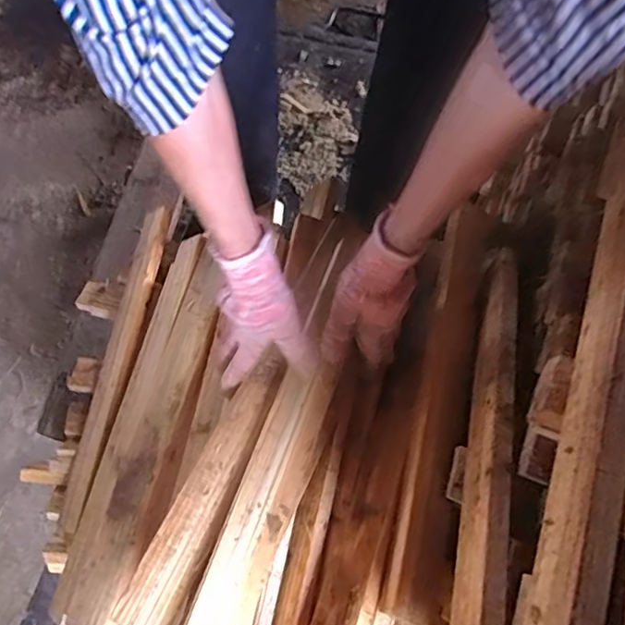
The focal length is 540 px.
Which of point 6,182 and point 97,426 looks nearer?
point 97,426

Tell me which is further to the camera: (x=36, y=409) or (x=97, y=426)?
(x=36, y=409)

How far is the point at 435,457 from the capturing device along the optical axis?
1.841 feet

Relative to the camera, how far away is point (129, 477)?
585 millimetres

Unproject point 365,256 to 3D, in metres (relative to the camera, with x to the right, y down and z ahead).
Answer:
(0.048, -0.051, 0.515)

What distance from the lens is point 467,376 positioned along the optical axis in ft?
2.02

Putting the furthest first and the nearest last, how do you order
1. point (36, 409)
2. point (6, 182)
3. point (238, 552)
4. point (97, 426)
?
point (6, 182) > point (36, 409) > point (97, 426) > point (238, 552)

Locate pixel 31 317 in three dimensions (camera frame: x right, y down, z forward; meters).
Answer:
(-0.903, 0.016, 1.639)

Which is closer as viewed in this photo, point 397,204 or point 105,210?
point 397,204

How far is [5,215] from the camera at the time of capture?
5.788 feet

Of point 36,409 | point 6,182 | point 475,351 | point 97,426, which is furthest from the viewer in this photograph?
point 6,182

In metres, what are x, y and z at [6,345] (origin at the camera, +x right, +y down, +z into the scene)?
(-0.970, 0.103, 1.600)

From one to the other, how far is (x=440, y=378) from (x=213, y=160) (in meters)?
0.35

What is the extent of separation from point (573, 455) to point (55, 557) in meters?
0.72

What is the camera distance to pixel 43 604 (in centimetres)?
76.9

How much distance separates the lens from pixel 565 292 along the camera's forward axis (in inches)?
21.74

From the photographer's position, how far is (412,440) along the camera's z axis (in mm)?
564

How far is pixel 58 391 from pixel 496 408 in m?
0.97

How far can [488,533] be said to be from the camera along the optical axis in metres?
0.44

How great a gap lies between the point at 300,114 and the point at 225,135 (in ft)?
2.47

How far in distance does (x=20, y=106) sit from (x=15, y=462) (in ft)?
4.19

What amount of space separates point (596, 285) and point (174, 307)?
47.2 centimetres

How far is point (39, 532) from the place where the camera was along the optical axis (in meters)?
1.43
